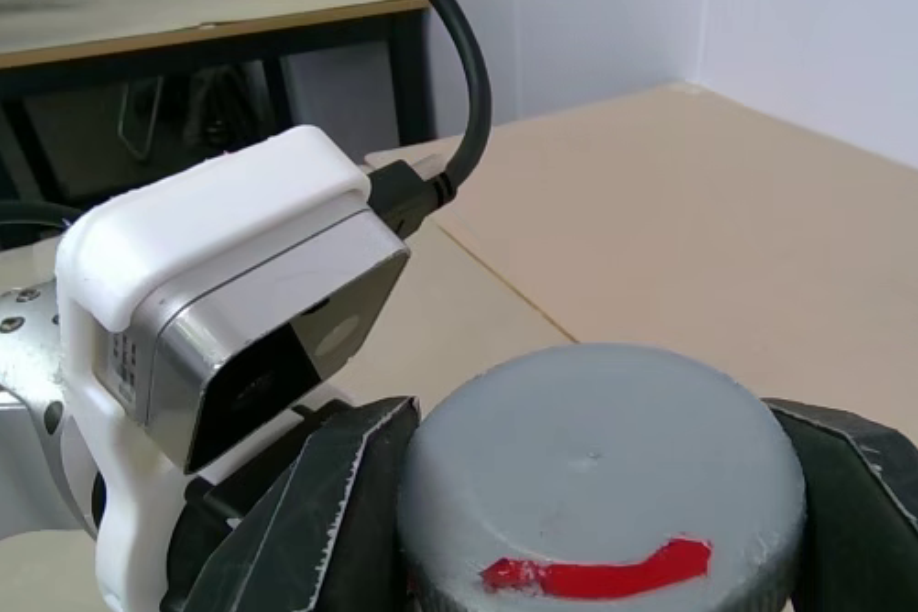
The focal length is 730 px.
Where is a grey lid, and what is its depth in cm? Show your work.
Pixel: (603, 484)
Endpoints: (400, 519), (803, 519)
Size in the image = 803 - 400 = 403 px
Actual size: about 4.4 cm
Depth = focal length * actual size / size in the image = 730 * 4.4 / 403 = 8.0 cm
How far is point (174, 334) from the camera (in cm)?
9.8
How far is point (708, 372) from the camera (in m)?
0.093
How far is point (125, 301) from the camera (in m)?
0.097
